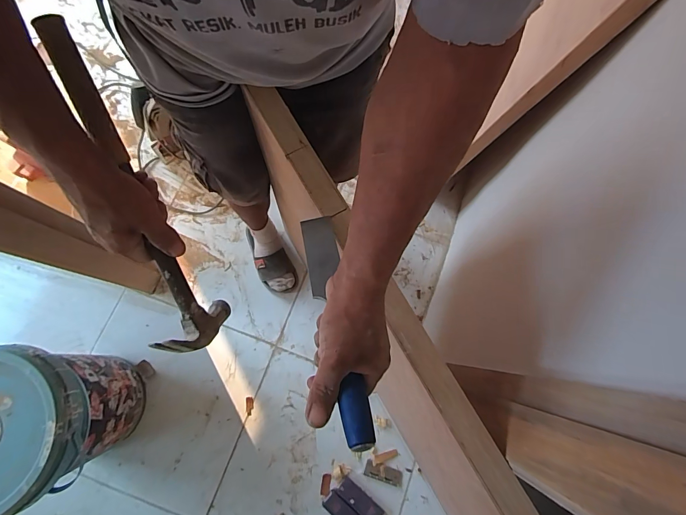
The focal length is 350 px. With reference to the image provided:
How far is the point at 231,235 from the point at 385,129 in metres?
0.968

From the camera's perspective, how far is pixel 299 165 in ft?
1.457

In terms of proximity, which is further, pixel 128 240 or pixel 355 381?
pixel 128 240

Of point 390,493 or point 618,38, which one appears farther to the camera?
point 390,493

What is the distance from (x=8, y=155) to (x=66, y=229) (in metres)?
0.817

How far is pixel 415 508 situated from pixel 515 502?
2.536 ft

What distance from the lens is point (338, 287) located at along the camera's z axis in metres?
0.297

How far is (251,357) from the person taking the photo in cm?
106.1

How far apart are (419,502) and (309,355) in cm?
51.8

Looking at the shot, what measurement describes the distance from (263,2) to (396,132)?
122mm

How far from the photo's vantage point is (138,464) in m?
0.977

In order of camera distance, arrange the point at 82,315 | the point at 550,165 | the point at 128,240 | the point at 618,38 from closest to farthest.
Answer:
the point at 128,240 → the point at 618,38 → the point at 550,165 → the point at 82,315

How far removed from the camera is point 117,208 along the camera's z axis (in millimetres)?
304

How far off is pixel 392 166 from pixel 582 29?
0.540 metres

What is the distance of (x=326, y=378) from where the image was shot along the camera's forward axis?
286 mm

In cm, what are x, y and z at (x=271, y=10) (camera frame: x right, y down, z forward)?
(-4.9, -16.9, 23.9)

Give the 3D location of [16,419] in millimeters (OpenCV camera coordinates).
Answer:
(-626, 310, 667)

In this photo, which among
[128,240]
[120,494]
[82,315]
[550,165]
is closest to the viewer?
[128,240]

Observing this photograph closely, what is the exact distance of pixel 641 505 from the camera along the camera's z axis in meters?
0.222

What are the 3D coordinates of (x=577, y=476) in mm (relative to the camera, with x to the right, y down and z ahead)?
(187, 174, 277)

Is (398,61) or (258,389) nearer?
(398,61)

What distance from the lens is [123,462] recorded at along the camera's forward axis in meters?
0.983

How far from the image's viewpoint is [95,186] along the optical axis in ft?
0.967
